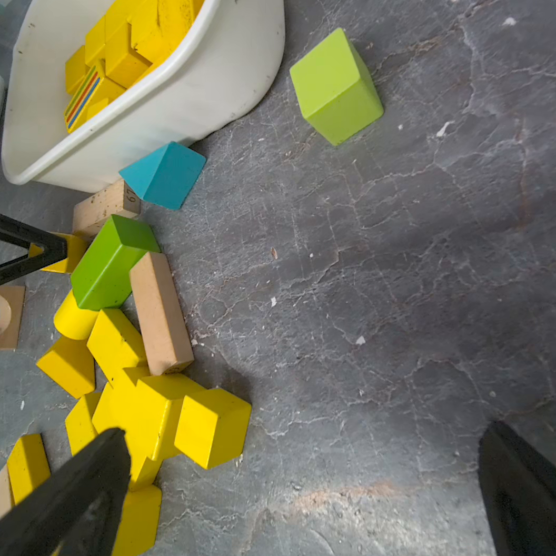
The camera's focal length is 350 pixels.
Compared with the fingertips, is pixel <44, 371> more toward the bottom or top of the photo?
top

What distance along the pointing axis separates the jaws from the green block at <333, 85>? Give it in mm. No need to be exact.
108

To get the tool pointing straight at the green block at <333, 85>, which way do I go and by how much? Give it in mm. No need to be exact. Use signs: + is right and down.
(+14, -80)

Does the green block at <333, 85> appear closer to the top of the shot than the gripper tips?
yes

